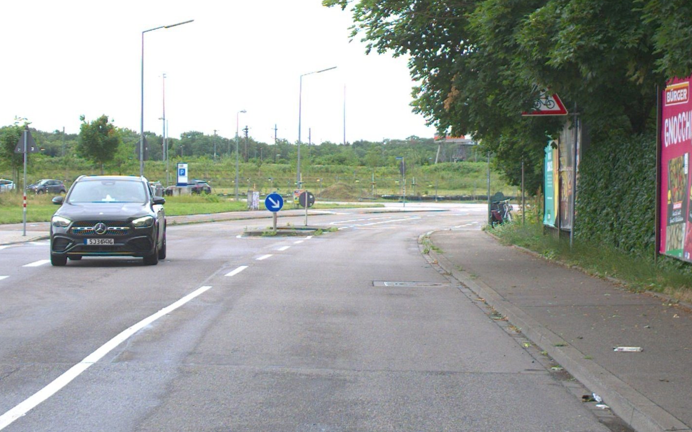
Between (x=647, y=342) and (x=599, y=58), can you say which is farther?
(x=599, y=58)

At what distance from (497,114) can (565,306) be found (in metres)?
11.0

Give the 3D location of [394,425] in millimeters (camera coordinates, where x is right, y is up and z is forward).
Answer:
(303, -1296, 10466)

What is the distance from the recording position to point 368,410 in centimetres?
1114

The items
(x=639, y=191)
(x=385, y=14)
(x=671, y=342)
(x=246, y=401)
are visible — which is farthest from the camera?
(x=385, y=14)

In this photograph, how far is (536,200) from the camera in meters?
50.2

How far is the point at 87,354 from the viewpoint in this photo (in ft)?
45.6

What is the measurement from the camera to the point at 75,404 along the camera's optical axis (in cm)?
1114

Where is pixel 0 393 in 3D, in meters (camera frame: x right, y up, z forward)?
(-2.34, -1.20, 11.39)

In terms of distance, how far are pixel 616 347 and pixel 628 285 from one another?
837cm

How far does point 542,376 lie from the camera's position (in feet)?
43.6

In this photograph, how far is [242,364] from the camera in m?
13.4

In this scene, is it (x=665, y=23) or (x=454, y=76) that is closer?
(x=665, y=23)

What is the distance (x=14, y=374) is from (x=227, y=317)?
508cm

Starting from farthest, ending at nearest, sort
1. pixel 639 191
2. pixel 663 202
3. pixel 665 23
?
pixel 639 191
pixel 663 202
pixel 665 23

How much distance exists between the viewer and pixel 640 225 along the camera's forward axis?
2653cm

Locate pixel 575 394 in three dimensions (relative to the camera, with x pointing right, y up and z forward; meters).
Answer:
(1.65, -1.28, 12.09)

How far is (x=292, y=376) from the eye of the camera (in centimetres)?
1271

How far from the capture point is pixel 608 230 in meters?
30.0

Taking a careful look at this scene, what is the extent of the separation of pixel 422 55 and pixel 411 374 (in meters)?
18.7

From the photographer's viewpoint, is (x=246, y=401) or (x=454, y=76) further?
(x=454, y=76)

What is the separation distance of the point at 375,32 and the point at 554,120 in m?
4.20

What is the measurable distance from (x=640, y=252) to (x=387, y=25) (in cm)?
647
